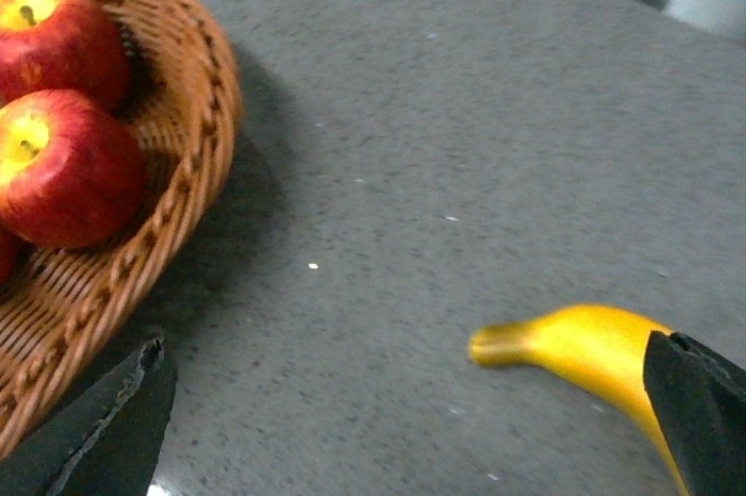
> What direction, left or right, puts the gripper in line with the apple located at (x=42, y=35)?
left
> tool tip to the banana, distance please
0.15m
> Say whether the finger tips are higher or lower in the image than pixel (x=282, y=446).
higher
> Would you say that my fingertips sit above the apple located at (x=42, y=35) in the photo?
no
